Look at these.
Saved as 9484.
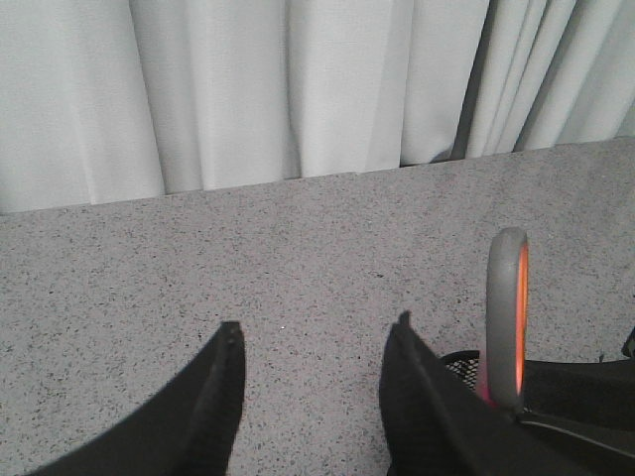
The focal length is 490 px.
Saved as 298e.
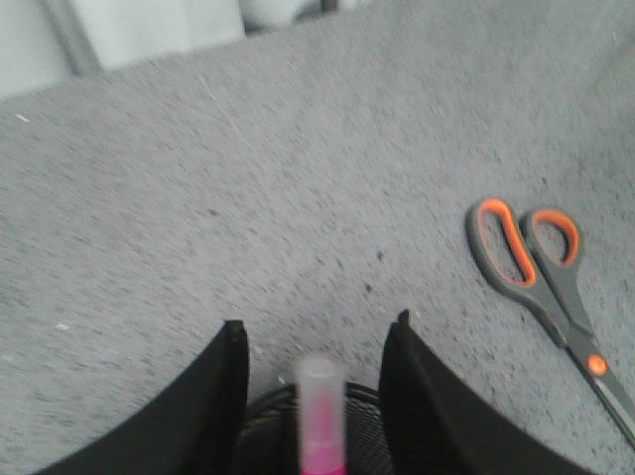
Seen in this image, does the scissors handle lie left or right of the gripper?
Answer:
Right
